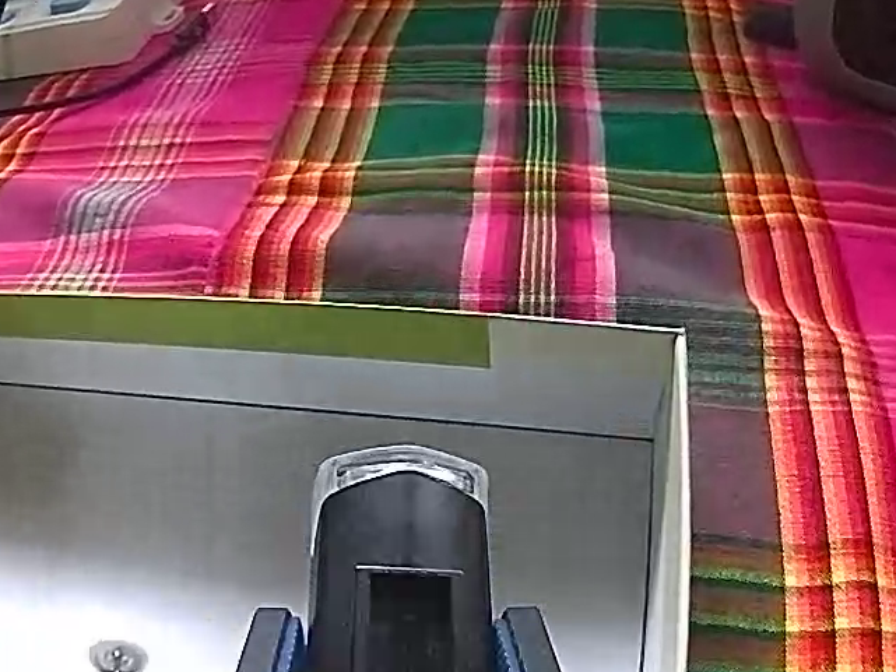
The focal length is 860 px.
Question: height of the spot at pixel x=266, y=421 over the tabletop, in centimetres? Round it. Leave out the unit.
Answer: 0

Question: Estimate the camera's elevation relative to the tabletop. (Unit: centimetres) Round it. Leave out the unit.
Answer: 15

